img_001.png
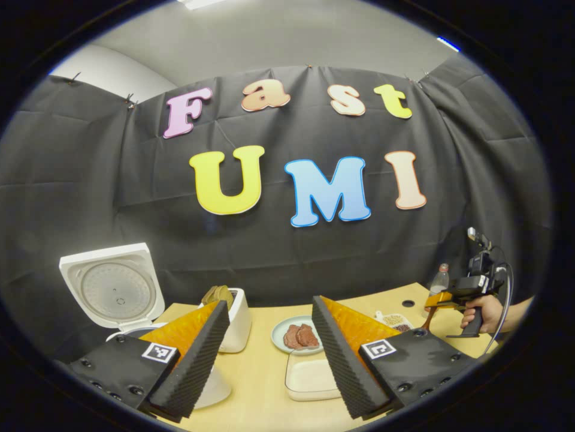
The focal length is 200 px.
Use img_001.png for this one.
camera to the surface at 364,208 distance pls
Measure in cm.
80.3 cm

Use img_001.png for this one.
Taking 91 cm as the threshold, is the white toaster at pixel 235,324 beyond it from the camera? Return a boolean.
false

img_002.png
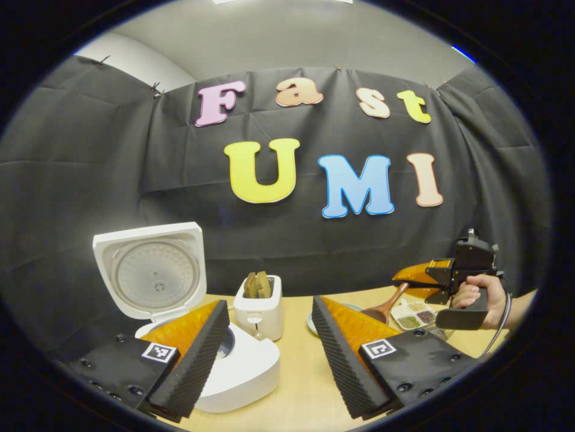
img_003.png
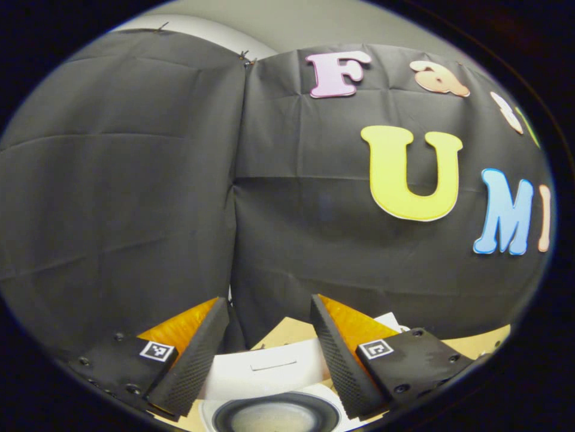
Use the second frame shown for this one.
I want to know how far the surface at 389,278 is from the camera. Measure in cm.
84.7 cm

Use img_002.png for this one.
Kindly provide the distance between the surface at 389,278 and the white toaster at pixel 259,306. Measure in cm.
72.0 cm

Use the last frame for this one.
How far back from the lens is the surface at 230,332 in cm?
81.3 cm

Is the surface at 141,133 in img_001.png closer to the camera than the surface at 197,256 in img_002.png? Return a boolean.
false

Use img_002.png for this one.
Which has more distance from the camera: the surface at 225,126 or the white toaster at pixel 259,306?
the surface at 225,126

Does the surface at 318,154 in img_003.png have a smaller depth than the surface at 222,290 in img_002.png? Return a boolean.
true

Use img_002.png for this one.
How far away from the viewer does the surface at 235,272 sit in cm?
87.8 cm

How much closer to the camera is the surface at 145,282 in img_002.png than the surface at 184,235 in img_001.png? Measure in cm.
49.6 cm

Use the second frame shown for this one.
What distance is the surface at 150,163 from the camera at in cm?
85.3 cm

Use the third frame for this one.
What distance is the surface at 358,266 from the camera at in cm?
60.4 cm

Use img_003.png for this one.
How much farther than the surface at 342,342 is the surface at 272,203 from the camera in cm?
64.6 cm

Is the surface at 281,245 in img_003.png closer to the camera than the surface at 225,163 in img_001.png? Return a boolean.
true

